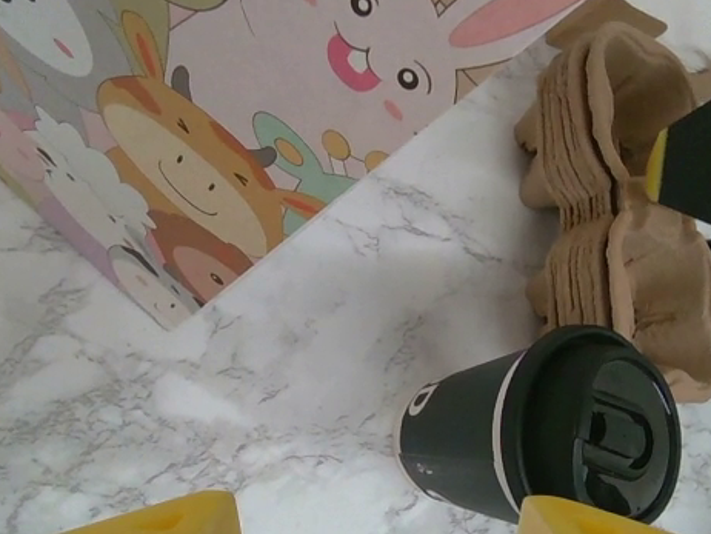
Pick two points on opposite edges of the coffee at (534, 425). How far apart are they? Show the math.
True size ≈ 13.0 cm
Edges: (400, 427), (679, 423)
Size in the image = √((679 − 400)² + (427 − 423)²) = 279 px
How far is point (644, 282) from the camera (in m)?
0.364
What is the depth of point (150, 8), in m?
0.112
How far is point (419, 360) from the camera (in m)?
0.334
